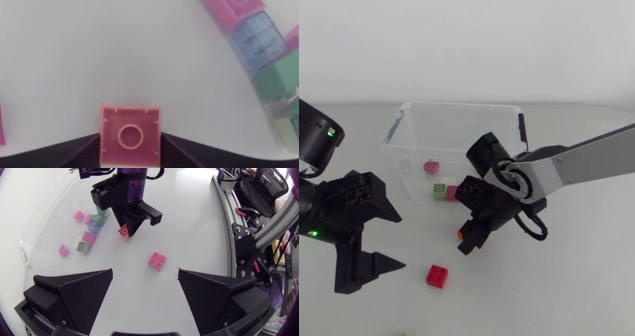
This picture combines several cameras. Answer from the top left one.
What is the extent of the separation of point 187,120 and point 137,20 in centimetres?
7.9

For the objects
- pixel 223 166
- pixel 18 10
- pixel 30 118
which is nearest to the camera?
pixel 223 166

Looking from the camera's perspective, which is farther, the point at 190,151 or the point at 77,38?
the point at 77,38

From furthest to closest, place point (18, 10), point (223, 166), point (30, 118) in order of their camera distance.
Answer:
1. point (18, 10)
2. point (30, 118)
3. point (223, 166)

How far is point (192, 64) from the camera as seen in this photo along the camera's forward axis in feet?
0.45

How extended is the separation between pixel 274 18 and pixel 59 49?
0.592 ft

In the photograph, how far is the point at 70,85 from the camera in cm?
12.9

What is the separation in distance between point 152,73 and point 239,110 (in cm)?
6.4

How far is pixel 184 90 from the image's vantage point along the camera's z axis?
13.2 cm

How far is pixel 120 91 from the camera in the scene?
0.426ft

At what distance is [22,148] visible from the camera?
11.6cm

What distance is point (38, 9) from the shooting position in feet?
0.47

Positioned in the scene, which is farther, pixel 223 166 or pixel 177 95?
pixel 177 95

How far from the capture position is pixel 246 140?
126mm

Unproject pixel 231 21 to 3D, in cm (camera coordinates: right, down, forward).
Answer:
(5.6, -4.2, 12.8)

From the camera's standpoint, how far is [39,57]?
0.13 metres

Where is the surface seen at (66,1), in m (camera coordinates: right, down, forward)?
(-0.066, -0.067, 0.146)

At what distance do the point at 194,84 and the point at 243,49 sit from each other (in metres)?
0.04

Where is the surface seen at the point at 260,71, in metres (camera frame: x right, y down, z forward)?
(0.074, -0.008, 0.122)

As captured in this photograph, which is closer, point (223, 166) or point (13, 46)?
point (223, 166)

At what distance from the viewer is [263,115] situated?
0.13 meters
